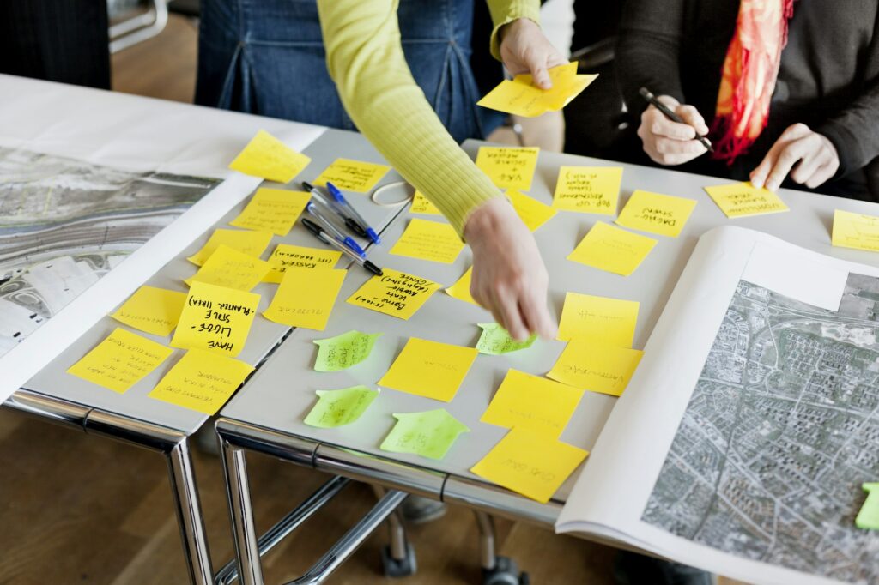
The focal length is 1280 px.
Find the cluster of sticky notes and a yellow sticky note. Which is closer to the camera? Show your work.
Cluster of sticky notes: pixel (534, 95), depth ≈ 146.8 cm
Yellow sticky note: pixel (530, 464), depth ≈ 107.9 cm
Depths: 107.9 < 146.8
Answer: yellow sticky note
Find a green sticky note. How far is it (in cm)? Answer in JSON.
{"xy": [424, 433], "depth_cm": 111.7}
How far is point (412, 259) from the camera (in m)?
1.36
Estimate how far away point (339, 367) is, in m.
1.20
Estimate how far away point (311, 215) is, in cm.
143.6
